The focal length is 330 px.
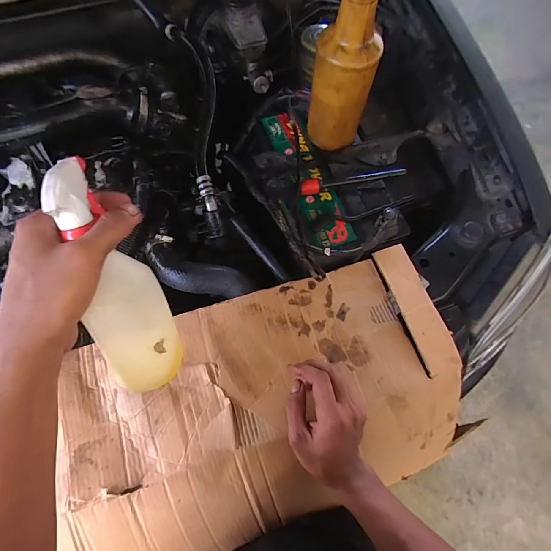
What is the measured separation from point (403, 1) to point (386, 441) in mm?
762

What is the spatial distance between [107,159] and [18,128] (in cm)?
14.2

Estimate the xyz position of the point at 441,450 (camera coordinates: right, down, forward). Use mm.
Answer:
(282, 297, 553)

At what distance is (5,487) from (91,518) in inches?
8.59

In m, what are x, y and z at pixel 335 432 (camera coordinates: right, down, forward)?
(0.067, 0.176, 0.364)

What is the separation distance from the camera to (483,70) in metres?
0.540

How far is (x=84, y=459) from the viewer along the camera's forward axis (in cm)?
40.4

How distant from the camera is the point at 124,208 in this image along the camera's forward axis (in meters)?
0.276

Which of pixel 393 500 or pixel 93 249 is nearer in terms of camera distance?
pixel 93 249

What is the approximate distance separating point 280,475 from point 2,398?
0.332 meters

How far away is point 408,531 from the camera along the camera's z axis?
1.214 ft

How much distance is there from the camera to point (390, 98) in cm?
65.5

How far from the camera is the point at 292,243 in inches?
18.79

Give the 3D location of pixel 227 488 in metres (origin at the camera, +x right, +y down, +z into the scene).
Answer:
(-0.062, 0.272, 0.417)

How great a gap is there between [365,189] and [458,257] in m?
0.182

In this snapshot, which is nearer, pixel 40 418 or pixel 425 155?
pixel 40 418

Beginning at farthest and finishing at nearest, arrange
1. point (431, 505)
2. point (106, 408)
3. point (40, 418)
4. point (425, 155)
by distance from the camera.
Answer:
point (431, 505), point (425, 155), point (106, 408), point (40, 418)

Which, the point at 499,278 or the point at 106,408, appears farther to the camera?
the point at 499,278

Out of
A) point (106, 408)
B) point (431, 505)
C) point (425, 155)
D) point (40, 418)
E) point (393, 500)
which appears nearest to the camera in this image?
point (40, 418)

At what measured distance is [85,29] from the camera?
72.7cm

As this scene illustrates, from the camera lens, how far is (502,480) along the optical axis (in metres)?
1.481

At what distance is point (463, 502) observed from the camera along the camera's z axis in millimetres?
1428

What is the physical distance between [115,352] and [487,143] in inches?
23.97
